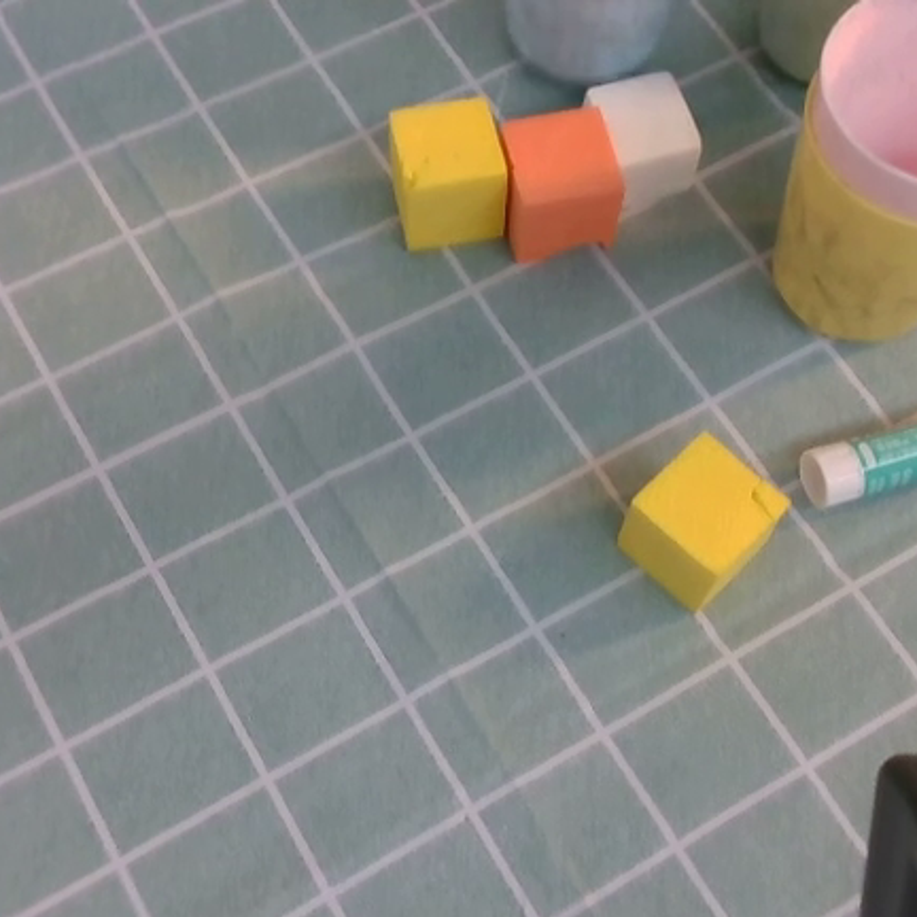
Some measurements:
Not the length, the width: how wide is the orange block seen at (559, 153) (m)? 0.037
Give me the range from the camera to the orange block seen at (559, 153). (in m) 0.434
